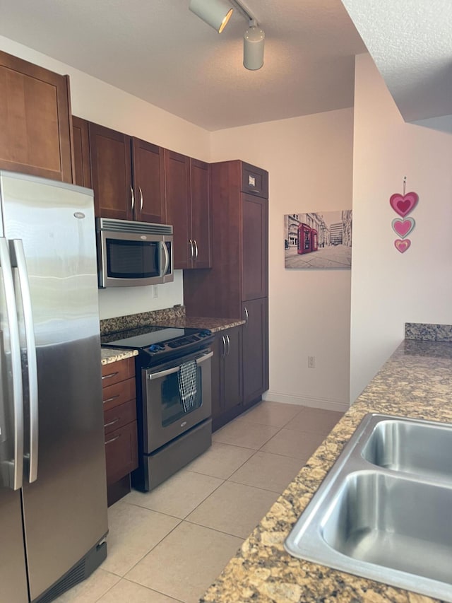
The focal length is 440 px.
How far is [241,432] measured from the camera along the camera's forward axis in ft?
12.1

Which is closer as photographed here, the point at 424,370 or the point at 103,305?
the point at 424,370

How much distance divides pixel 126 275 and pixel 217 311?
1294 mm

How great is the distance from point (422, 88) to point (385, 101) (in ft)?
2.83

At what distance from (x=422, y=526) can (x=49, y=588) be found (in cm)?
155

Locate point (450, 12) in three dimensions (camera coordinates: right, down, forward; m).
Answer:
(0.61, -0.79, 1.21)

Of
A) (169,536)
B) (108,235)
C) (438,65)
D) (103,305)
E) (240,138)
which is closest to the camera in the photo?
(438,65)

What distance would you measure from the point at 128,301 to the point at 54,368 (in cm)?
175

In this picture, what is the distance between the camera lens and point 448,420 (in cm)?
132

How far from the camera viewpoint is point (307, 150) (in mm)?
4113

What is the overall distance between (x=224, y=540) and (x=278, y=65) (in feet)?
9.55

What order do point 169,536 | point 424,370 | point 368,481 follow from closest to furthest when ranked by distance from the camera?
point 368,481, point 424,370, point 169,536

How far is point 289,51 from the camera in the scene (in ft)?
9.07

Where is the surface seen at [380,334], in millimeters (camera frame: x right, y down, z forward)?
(973, 205, 2801)

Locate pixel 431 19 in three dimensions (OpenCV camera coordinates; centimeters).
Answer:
(58, -79, 125)

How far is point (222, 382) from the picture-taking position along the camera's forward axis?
3662 mm

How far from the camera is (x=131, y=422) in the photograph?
2.66 m

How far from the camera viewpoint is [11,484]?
5.23 feet

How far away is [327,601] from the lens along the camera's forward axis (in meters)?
0.64

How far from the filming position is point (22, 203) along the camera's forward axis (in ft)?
5.36

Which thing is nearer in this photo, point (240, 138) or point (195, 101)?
point (195, 101)

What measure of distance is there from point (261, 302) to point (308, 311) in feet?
1.50
